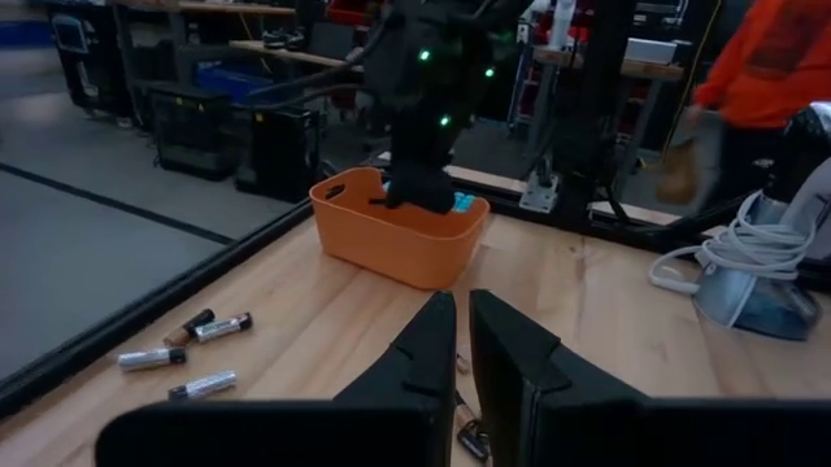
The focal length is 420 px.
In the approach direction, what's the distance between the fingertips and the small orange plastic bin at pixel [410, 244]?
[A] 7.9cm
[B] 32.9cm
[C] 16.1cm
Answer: B
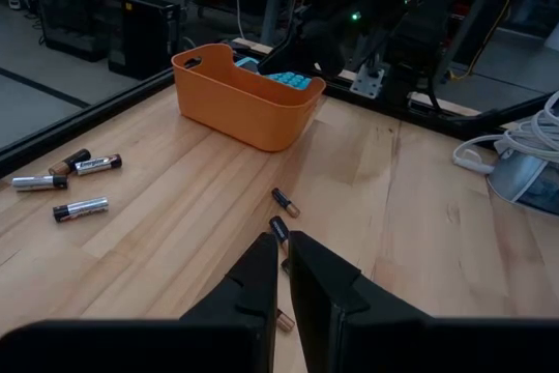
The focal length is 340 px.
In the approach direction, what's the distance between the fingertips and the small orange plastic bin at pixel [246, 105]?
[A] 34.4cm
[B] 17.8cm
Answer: A
